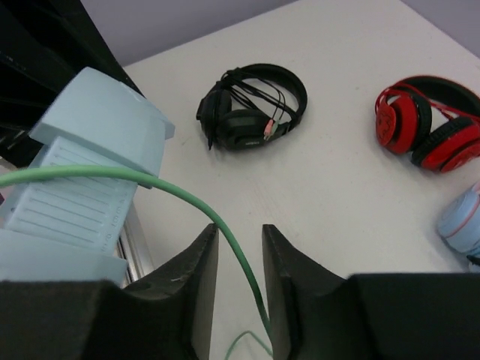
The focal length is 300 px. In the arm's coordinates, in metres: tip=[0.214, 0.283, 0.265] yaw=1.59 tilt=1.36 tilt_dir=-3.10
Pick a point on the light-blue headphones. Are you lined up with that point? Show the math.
Light-blue headphones: pixel (459, 223)
Spot straight below the gripper: (262, 302)
Error right in the picture ≈ 0.246 m
Error up in the picture ≈ 0.075 m
Picture right, in the arm's axes = (cos(yaw), sin(yaw)) = (cos(1.59), sin(1.59)) = (-0.019, 1.000)
Picture up, in the arm's axes = (-sin(yaw), cos(yaw)) = (-1.000, -0.019)
Move = error right * picture right + error up * picture up = 0.246 * (-0.019, 1.000) + 0.075 * (-1.000, -0.019) = (-0.080, 0.245) m
Target = tip + move = (0.214, 0.283) + (-0.080, 0.245) = (0.134, 0.528) m
Length of the move = sqrt((-0.080)^2 + 0.245^2) = 0.258 m
Lined up (within 0.02 m)? 0.258 >= 0.02, so no
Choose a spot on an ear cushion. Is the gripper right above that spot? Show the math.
Ear cushion: pixel (452, 127)
Spot straight below the gripper: (262, 302)
Error right in the picture ≈ 0.270 m
Error up in the picture ≈ 0.203 m
Picture right, in the arm's axes = (cos(yaw), sin(yaw)) = (cos(1.59), sin(1.59)) = (-0.019, 1.000)
Picture up, in the arm's axes = (-sin(yaw), cos(yaw)) = (-1.000, -0.019)
Move = error right * picture right + error up * picture up = 0.270 * (-0.019, 1.000) + 0.203 * (-1.000, -0.019) = (-0.208, 0.266) m
Target = tip + move = (0.214, 0.283) + (-0.208, 0.266) = (0.006, 0.549) m
Length of the move = sqrt((-0.208)^2 + 0.266^2) = 0.338 m
Lined up (within 0.02 m)? 0.338 >= 0.02, so no
